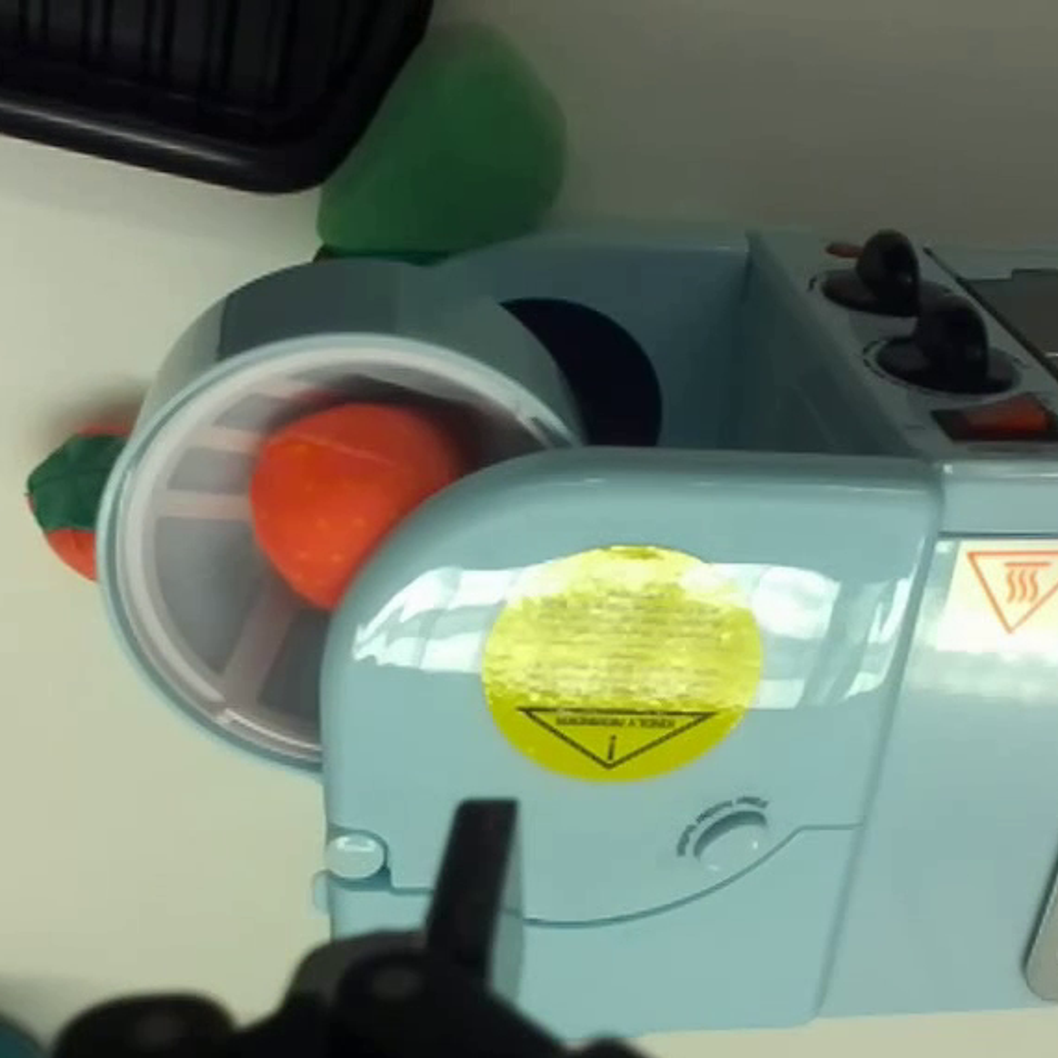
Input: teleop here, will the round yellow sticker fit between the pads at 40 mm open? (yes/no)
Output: no
